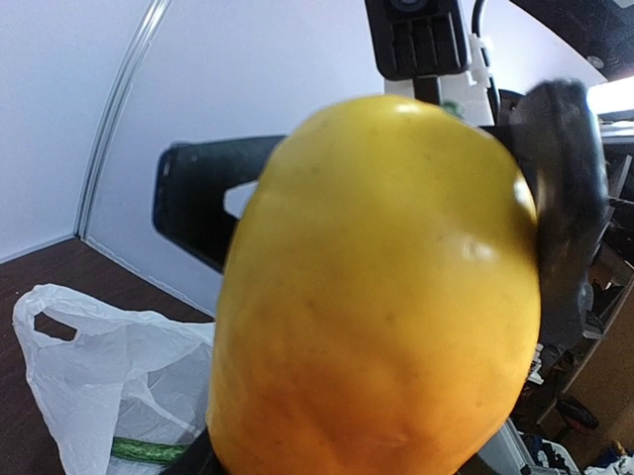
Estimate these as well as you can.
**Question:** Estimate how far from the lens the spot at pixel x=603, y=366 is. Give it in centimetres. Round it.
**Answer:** ~188 cm

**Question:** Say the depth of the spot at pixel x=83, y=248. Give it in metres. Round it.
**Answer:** ~0.65 m

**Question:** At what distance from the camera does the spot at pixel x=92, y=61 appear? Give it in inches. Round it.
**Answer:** ~20 in

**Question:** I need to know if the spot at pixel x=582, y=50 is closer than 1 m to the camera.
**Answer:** No

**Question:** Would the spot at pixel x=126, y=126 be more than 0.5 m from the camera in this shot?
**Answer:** Yes

